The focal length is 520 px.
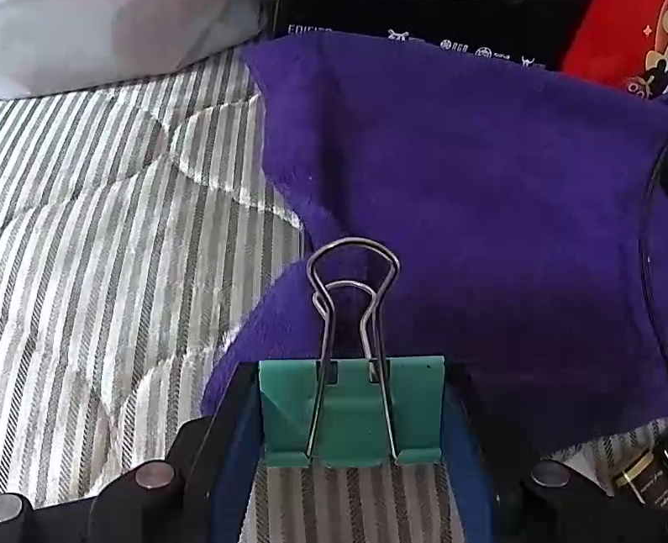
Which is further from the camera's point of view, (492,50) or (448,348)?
(492,50)

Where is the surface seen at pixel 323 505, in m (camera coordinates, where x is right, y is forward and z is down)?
(-0.004, 0.163, 0.080)

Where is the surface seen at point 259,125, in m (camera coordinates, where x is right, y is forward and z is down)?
(-0.041, 0.270, -0.079)

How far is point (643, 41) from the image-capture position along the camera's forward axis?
28.8 cm

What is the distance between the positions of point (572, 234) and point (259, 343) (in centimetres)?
18.0

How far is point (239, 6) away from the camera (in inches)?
11.20

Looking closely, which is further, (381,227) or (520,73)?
(520,73)

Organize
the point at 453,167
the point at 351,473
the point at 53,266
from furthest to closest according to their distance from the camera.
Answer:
the point at 453,167 → the point at 53,266 → the point at 351,473

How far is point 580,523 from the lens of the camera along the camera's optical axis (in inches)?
2.46

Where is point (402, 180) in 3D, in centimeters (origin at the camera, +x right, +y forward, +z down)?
(3.4, 25.4, -4.5)

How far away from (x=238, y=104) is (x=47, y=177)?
114mm

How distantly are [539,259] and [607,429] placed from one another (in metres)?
0.091

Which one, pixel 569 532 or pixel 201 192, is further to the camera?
pixel 201 192

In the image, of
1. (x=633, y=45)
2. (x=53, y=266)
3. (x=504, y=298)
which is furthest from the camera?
(x=633, y=45)

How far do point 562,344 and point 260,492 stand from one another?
0.141m

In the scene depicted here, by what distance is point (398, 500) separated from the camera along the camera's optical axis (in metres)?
0.167

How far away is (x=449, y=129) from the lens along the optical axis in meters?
0.284

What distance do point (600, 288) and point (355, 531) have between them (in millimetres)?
166

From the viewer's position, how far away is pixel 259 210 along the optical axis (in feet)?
0.770

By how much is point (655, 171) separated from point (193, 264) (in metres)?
0.301

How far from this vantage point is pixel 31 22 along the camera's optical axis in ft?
0.667

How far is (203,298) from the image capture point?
0.203 meters

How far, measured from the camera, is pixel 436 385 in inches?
4.28
